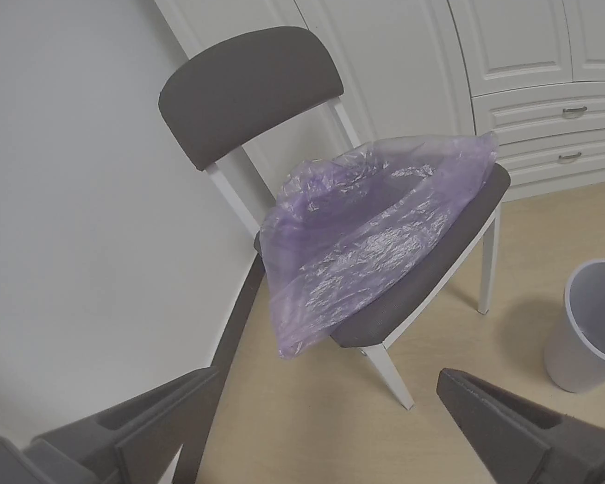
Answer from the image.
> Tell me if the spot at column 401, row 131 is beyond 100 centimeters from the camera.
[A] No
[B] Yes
A
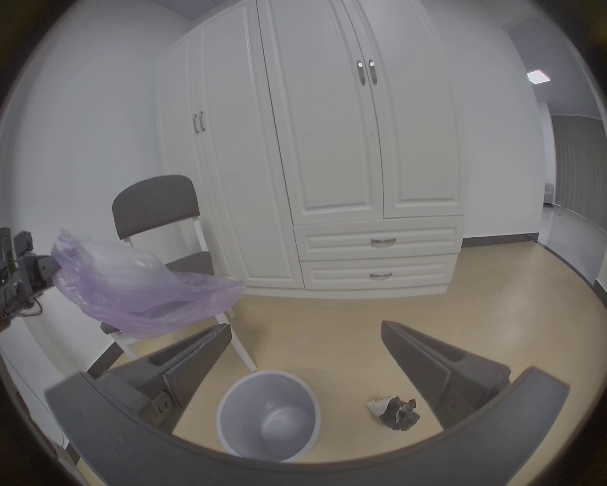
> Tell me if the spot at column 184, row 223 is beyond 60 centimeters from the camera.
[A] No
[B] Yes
B
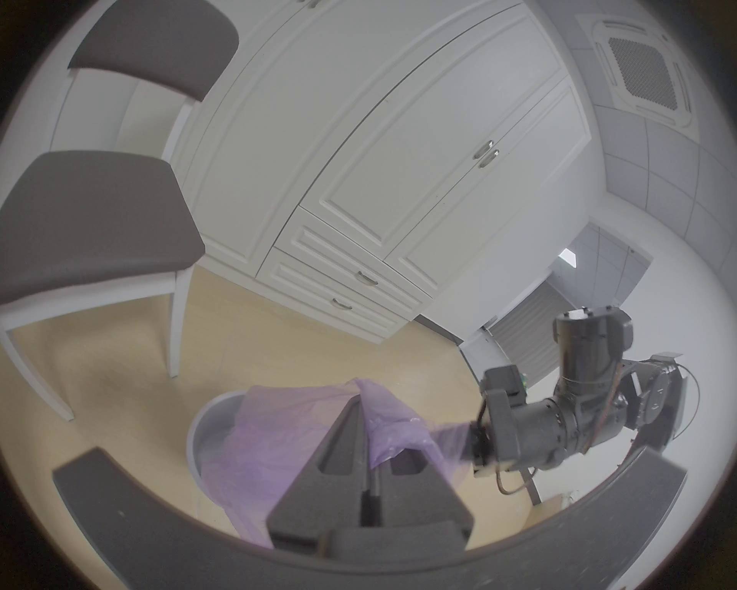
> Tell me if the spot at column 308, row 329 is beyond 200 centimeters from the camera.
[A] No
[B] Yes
A
